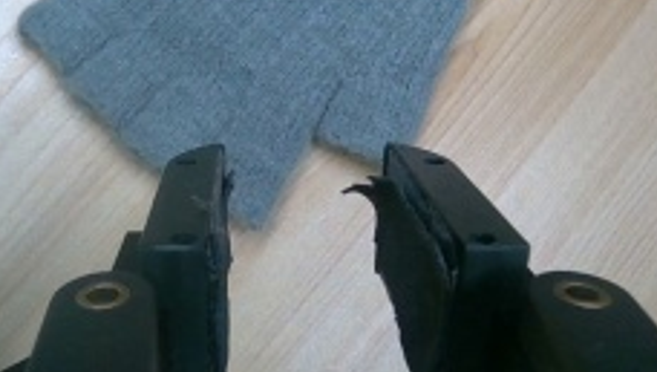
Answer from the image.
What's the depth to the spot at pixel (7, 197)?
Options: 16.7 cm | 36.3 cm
16.7 cm
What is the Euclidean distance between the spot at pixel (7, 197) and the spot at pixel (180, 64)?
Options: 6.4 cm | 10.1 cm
6.4 cm
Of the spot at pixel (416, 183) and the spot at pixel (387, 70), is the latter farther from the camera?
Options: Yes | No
Yes
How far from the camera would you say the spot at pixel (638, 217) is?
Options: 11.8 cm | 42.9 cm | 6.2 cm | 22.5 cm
22.5 cm
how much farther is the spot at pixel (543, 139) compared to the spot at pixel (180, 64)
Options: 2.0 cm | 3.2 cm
3.2 cm
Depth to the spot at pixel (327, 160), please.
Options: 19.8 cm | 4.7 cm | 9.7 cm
19.8 cm
